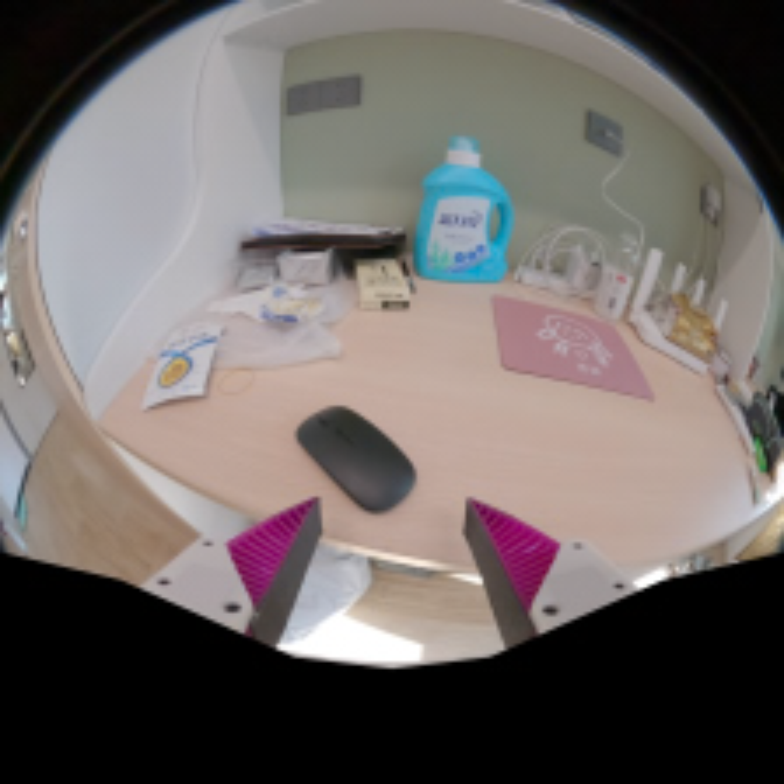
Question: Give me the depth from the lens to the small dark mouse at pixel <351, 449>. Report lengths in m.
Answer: about 0.234 meters

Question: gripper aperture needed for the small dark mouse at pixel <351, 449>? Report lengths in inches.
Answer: about 2.0 inches

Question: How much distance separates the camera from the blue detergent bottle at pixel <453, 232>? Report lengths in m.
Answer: about 0.462 meters

